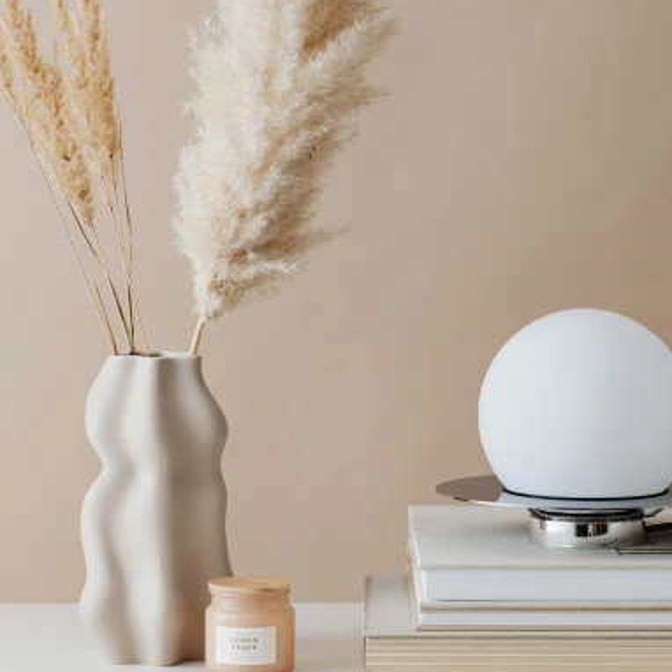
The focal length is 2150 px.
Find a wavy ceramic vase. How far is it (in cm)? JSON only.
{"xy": [153, 509], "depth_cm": 147.3}
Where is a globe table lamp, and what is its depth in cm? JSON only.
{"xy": [584, 430], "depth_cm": 139.6}
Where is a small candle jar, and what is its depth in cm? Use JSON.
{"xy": [250, 628], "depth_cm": 142.0}
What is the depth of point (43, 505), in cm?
176.9
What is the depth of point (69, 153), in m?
1.487
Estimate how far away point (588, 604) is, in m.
1.368
